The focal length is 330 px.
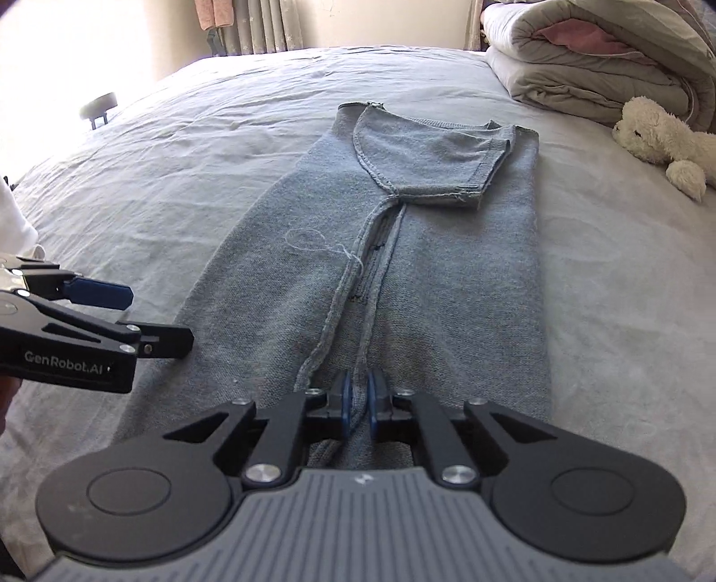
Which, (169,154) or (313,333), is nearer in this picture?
(313,333)

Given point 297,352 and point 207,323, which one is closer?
point 297,352

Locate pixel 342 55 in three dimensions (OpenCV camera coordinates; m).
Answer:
(-0.068, -0.864, 0.963)

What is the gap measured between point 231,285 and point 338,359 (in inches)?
3.56

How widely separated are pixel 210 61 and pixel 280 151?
156.9 centimetres

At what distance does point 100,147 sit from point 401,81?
73.7 cm

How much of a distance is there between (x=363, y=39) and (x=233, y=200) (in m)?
2.41

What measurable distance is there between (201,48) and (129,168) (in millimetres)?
2452

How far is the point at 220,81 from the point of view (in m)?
0.85

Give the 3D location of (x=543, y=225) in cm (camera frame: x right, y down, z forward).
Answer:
(15.6, -6.0, 24.9)

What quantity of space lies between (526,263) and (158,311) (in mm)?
256

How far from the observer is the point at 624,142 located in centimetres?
36.9

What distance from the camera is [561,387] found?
0.502ft

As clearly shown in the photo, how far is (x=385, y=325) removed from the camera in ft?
0.58

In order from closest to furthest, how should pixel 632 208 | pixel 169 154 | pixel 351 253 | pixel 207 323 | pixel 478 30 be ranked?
pixel 207 323
pixel 351 253
pixel 632 208
pixel 169 154
pixel 478 30

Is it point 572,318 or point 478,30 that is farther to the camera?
point 478,30

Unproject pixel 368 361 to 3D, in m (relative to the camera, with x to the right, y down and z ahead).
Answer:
(0.004, 0.032, 0.163)

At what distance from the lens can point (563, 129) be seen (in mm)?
411

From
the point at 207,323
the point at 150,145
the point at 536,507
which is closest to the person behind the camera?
the point at 536,507

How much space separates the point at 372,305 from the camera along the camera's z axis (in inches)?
7.27

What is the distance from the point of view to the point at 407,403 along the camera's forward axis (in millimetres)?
98

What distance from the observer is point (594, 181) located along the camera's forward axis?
1.000ft

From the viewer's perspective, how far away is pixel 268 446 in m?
0.07
